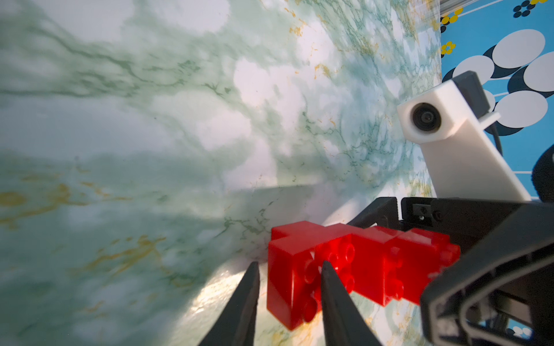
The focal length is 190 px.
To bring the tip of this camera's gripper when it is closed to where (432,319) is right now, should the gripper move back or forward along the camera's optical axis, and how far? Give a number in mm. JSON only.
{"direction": "back", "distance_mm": 26}

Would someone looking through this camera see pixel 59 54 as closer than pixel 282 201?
Yes

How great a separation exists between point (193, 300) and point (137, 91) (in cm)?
9.3

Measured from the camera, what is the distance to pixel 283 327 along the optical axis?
12.9 cm

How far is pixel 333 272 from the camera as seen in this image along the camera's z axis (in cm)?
8.6

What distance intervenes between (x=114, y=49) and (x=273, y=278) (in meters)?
0.111

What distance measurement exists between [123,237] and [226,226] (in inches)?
1.71

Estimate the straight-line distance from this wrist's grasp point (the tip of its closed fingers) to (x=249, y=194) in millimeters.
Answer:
44

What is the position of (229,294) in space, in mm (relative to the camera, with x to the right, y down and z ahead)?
(-31, 68, 106)

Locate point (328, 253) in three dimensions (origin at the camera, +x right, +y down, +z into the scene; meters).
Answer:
(0.021, 0.043, 0.098)

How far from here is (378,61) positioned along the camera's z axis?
0.240 m

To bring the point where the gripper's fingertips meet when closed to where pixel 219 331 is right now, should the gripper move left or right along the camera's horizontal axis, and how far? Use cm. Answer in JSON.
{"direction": "left", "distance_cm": 2.0}

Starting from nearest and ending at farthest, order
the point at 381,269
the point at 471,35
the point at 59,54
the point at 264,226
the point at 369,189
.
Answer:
the point at 59,54 < the point at 381,269 < the point at 264,226 < the point at 369,189 < the point at 471,35

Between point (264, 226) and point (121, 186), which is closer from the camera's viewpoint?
point (121, 186)

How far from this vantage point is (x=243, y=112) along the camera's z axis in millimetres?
113

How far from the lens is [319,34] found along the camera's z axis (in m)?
0.162

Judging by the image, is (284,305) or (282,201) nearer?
(284,305)

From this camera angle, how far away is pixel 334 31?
0.577 ft

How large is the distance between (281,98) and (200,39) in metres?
0.056

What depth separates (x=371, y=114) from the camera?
22.3cm

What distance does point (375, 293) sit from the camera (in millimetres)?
102

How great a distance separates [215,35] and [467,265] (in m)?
0.151

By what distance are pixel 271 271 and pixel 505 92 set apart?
672mm

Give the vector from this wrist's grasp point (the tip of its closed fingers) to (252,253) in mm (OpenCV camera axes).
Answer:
(-20, 1, 21)

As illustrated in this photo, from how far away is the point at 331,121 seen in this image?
0.172m

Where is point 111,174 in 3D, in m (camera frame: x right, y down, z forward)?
(-0.068, 0.004, 0.075)

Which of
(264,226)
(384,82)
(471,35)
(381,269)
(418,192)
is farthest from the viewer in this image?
(471,35)
